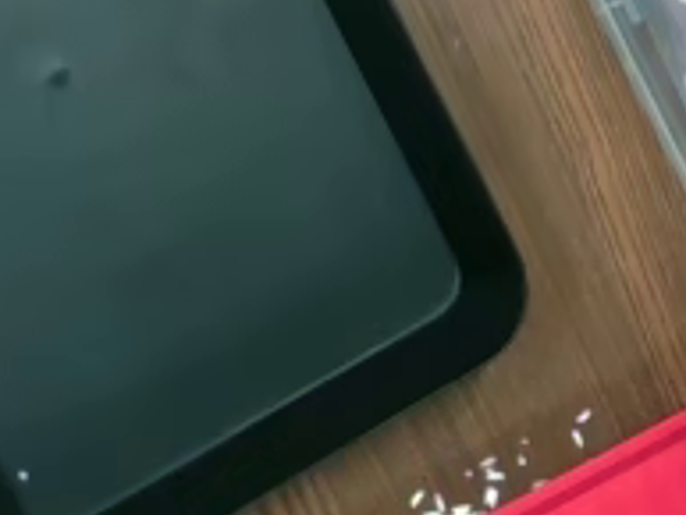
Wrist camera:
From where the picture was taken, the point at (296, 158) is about 14.6 inches away.
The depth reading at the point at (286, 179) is 14.6 inches.
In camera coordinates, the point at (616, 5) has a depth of 15.1 inches.
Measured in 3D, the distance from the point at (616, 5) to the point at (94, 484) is 9.0 inches.
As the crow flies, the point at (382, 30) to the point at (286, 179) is 2.2 inches.
